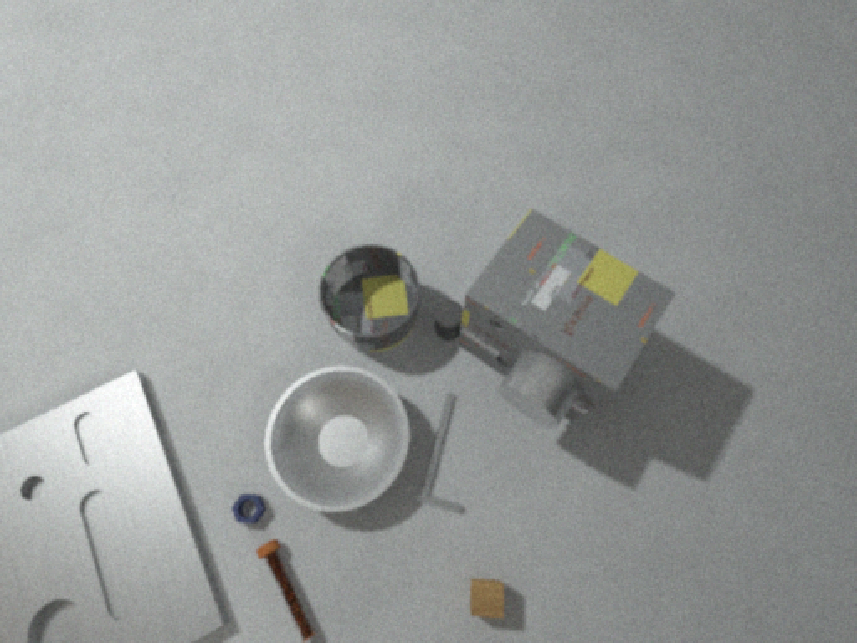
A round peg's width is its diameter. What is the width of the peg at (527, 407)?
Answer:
1.7 inches.
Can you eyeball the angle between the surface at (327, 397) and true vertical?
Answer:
54°.
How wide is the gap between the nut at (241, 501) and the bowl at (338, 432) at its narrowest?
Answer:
1.0 inches.
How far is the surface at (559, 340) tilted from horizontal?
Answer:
1°.
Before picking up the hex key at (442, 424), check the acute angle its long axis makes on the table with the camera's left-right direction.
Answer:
74°.
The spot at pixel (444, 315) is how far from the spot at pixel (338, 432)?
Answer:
4.7 inches.
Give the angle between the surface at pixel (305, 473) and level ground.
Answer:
37°.
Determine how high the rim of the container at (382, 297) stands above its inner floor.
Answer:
1.5 inches.
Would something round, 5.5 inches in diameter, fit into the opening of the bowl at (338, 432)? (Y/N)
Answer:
N.
